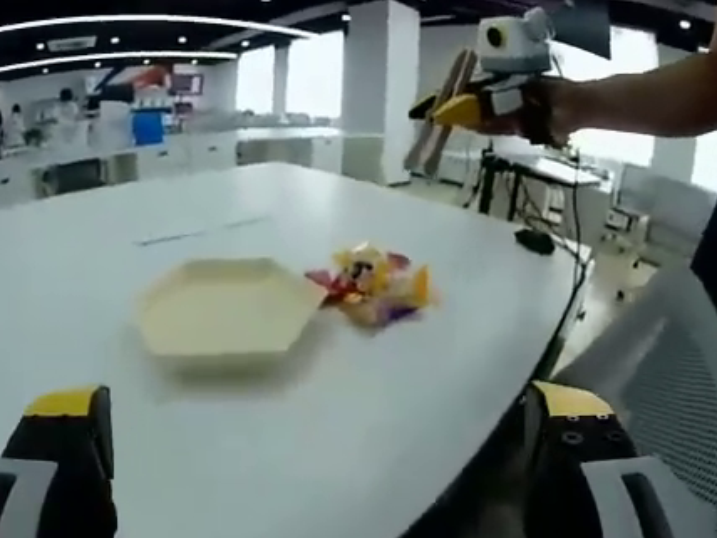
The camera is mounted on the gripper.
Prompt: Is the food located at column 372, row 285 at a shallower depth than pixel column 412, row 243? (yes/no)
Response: Yes

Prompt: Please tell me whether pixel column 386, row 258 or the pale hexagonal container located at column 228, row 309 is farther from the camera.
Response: Pixel column 386, row 258

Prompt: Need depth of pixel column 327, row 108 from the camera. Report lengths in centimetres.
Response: Around 540.6 centimetres

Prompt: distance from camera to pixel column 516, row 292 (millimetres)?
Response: Around 499 millimetres

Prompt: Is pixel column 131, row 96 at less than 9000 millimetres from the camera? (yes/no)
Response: Yes

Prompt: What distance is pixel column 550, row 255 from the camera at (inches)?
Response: Around 25.6 inches

